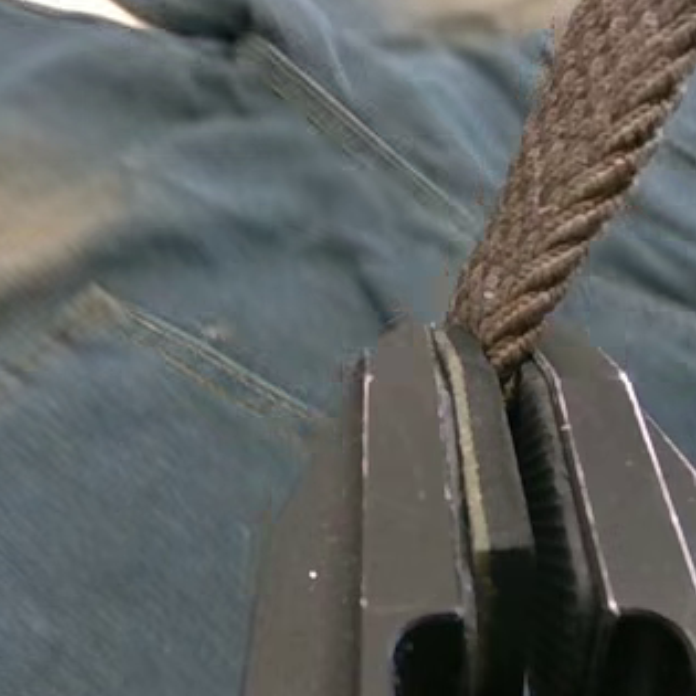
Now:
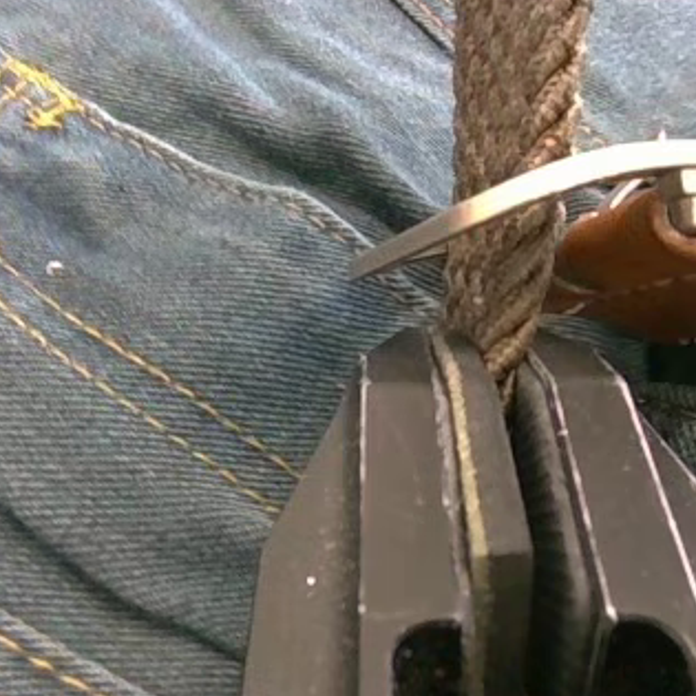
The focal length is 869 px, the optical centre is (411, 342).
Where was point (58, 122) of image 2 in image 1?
hidden
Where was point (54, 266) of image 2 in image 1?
hidden
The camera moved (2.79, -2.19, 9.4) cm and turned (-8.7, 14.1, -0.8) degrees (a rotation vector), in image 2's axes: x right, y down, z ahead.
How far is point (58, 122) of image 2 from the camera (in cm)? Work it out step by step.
Same point in image 1: hidden, so can't triangulate
Depth ≈ 13.5 cm
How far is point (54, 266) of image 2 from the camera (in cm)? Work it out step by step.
Same point in image 1: hidden, so can't triangulate
Depth ≈ 11.6 cm
